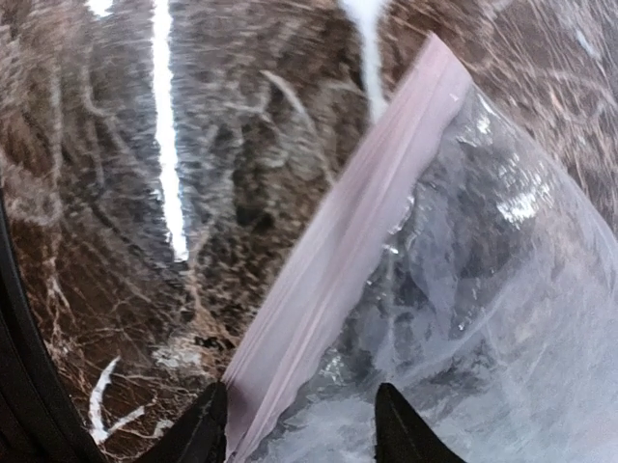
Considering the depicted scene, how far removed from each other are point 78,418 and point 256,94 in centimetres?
13.4

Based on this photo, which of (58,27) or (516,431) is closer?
(58,27)

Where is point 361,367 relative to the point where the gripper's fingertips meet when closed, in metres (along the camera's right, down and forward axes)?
(0.019, -0.009, 0.003)

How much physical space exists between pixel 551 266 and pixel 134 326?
13.9 cm

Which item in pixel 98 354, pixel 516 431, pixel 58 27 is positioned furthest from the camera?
pixel 516 431

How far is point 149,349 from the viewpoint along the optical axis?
0.294 feet

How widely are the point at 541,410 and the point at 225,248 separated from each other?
6.52 inches

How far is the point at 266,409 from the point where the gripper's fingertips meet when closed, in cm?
1.4

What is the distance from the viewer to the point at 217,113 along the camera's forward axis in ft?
0.242

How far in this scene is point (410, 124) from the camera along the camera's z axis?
0.253 feet

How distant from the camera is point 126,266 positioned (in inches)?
3.24

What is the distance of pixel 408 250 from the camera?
8.7cm

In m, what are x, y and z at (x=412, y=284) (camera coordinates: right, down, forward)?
(0.032, 0.015, 0.090)

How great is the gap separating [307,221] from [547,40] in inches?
3.78

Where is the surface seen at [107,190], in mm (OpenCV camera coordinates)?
(-50, -11, 76)

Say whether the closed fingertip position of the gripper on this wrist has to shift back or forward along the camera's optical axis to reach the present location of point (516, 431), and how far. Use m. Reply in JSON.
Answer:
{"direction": "forward", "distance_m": 0.026}

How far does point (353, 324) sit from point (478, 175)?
5.5cm

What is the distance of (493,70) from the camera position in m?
0.074

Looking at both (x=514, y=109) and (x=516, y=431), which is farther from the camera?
(x=516, y=431)

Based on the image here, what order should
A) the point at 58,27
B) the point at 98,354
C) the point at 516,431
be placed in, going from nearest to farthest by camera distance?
1. the point at 58,27
2. the point at 98,354
3. the point at 516,431

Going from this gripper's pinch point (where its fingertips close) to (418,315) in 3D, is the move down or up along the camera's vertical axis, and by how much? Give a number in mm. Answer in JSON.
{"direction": "up", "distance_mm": 27}

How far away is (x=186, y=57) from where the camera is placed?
0.069 m

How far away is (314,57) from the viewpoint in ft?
0.235

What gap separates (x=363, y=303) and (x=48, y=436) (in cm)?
14.7

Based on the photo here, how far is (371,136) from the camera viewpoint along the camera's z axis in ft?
0.255

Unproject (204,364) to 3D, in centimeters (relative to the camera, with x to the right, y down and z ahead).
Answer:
(-2.9, 4.0, 9.2)

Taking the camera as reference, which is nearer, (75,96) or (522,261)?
(75,96)
